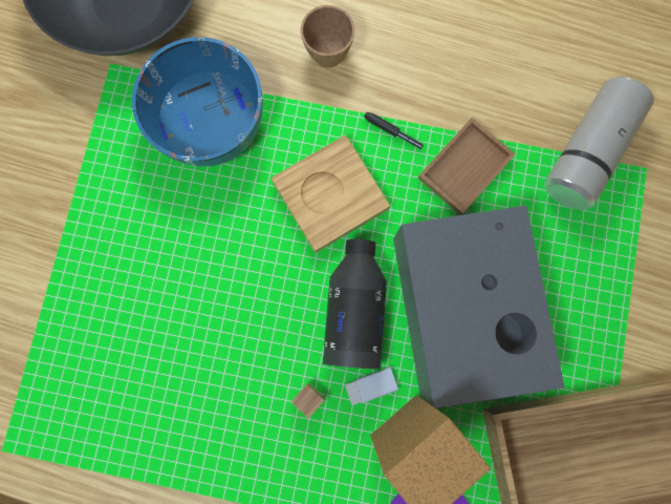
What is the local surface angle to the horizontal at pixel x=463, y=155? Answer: 0 deg.
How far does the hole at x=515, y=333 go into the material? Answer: 1.7 inches.
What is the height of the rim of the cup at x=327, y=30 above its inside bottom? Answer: 1.6 inches.
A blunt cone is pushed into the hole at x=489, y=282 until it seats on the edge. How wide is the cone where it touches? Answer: 0.6 inches.
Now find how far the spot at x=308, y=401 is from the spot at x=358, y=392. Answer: 2.0 inches.
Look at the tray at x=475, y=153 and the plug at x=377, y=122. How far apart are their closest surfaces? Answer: 0.7 inches.
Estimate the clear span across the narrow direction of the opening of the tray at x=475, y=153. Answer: 2.1 inches.
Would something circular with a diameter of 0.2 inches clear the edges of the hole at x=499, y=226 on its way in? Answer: Yes.
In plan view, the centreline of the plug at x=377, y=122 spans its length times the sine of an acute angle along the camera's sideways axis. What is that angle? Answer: 59 deg.
